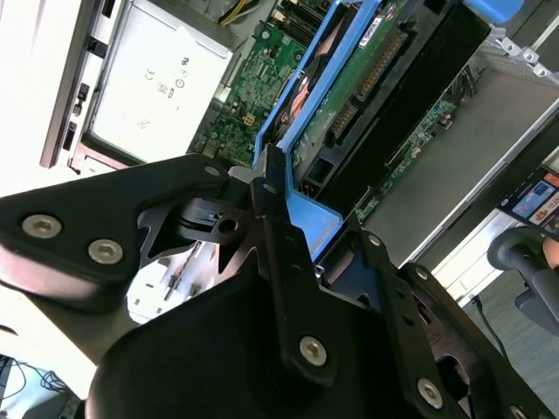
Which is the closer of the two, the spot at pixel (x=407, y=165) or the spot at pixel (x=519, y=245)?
The spot at pixel (x=407, y=165).
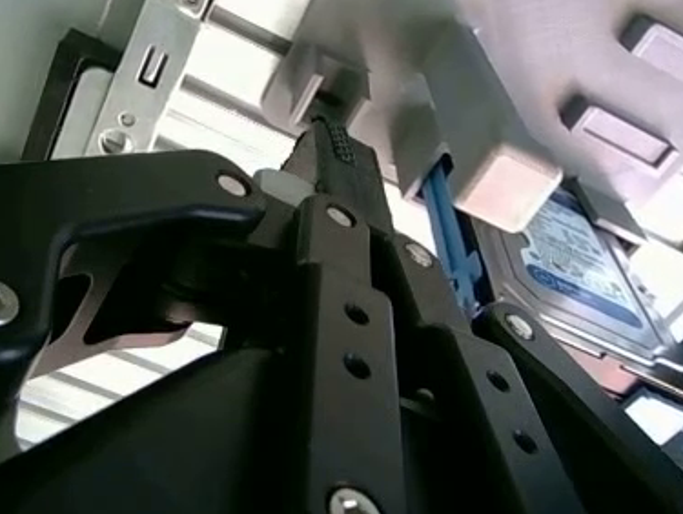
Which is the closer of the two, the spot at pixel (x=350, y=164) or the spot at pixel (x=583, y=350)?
The spot at pixel (x=350, y=164).
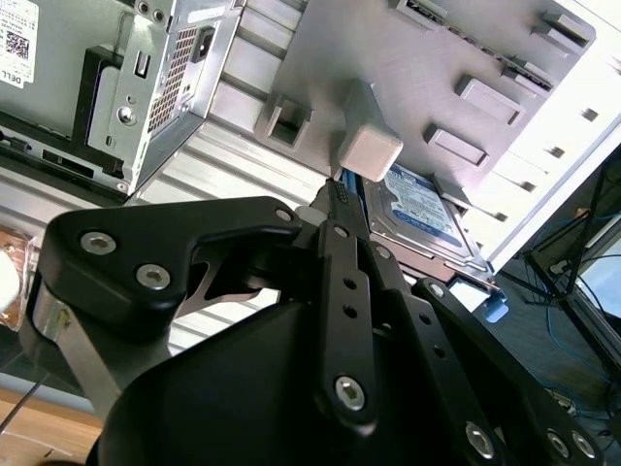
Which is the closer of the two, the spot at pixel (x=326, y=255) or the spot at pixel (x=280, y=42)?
The spot at pixel (x=326, y=255).
